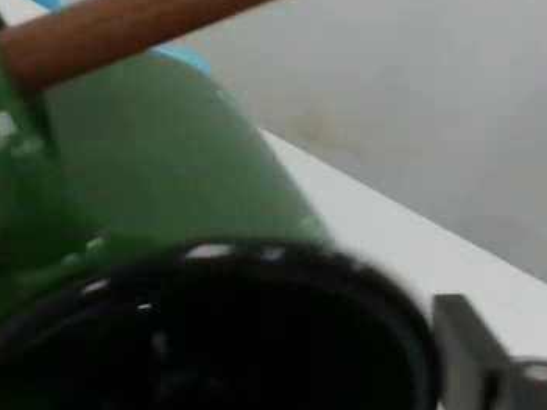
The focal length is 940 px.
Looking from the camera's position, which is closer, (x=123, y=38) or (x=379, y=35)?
(x=123, y=38)

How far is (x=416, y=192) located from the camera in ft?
3.529

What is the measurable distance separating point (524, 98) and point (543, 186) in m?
0.104

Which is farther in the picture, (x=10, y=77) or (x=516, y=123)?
(x=516, y=123)

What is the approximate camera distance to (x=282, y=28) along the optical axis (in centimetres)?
101.7

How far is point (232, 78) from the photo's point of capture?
1074mm

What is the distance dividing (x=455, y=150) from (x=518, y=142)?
63 mm

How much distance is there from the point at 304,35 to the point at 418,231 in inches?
19.76

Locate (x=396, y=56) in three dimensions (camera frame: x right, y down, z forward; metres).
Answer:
(0.125, -0.152, 0.991)

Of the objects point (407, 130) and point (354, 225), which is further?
point (407, 130)

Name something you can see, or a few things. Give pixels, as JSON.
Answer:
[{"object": "green mug", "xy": [106, 223]}]

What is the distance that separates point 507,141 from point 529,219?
98 mm

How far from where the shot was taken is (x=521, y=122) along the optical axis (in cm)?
98.7

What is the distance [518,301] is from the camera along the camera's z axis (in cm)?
53.1

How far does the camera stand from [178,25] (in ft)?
0.420

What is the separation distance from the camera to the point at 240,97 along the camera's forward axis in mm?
1086

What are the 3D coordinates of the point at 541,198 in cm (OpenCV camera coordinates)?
(28.0, -0.6, 102.9)

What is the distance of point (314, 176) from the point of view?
0.562m
